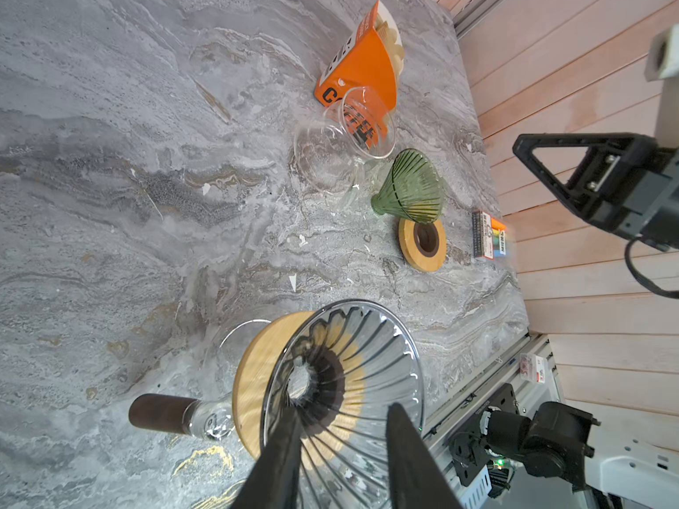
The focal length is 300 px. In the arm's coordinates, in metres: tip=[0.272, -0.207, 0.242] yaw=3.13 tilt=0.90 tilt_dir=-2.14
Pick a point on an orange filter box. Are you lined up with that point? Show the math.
Orange filter box: pixel (367, 63)
Going straight down, the gripper lands at: (266, 394)
Offset right in the picture ≈ 0.129 m
Offset up in the picture ≈ 0.321 m
Picture right, in the arm's axes = (cos(yaw), sin(yaw)) = (cos(3.13), sin(3.13)) = (-1.000, 0.012)
Picture up, in the arm's axes = (-sin(yaw), cos(yaw)) = (-0.012, -1.000)
Move = offset right × picture right + offset up × picture up = 0.129 × (-1.000, 0.012) + 0.321 × (-0.012, -1.000) = (-0.133, -0.319) m
New position = tip + move = (0.272, -0.207) + (-0.133, -0.319) = (0.139, -0.526) m
Length of the move = √((-0.133)² + (-0.319)²) = 0.346 m
Lined up (within 0.02 m)? 0.346 ≥ 0.02, so no
